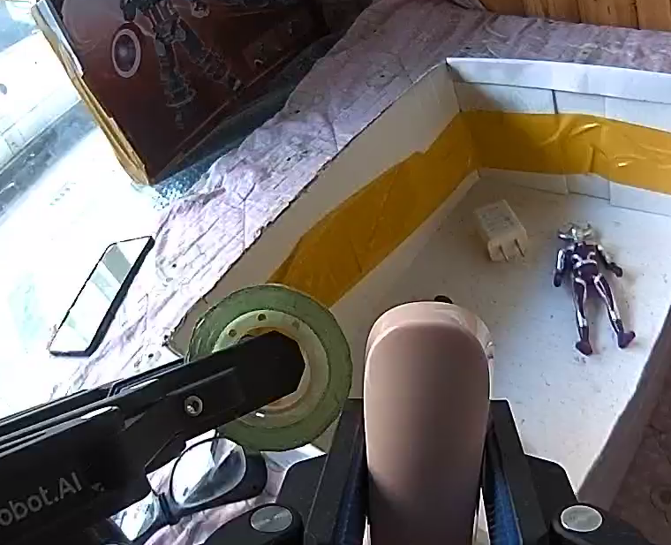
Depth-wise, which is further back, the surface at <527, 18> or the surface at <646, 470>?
The surface at <527, 18>.
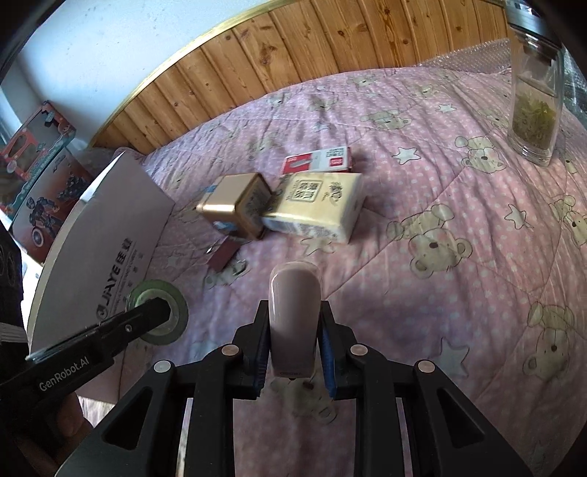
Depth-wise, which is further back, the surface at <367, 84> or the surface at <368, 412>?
The surface at <367, 84>.
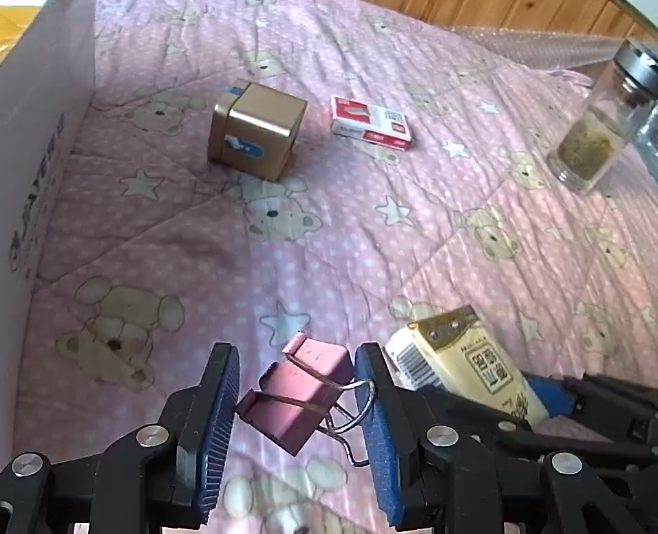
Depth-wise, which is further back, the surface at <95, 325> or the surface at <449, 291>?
The surface at <449, 291>.
